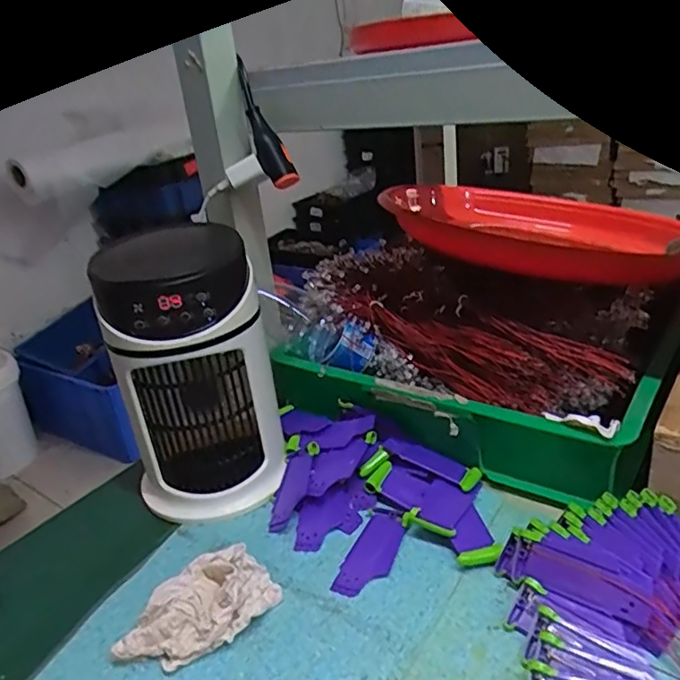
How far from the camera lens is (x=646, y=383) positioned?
0.501 metres

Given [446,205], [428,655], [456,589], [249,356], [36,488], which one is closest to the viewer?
[428,655]

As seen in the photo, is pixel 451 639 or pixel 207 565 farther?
pixel 207 565

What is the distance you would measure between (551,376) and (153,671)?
0.393 m

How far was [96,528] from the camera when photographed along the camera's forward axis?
20.66 inches

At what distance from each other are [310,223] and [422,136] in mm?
2034

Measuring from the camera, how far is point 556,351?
1.752ft

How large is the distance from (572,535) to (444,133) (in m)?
0.620

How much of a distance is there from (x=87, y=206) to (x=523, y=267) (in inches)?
56.89

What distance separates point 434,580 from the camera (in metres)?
0.439

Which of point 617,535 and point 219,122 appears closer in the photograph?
point 617,535

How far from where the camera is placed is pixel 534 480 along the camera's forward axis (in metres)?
0.525

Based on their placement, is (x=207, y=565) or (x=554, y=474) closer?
(x=207, y=565)

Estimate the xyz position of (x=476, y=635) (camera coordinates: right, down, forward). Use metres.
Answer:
(0.091, 0.198, 0.394)

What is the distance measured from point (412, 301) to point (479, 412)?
193 millimetres

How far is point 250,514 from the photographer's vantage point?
0.528m

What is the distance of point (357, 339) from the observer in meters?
0.615

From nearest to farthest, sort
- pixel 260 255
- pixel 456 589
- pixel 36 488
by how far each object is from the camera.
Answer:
1. pixel 456 589
2. pixel 260 255
3. pixel 36 488

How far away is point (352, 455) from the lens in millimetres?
549

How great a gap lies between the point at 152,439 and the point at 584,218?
0.618 m

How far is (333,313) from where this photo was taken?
61.0 cm

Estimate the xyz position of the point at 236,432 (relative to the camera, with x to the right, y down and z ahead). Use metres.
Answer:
(-0.092, 0.082, 0.521)

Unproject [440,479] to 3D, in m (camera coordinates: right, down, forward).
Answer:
(0.089, 0.123, 0.518)
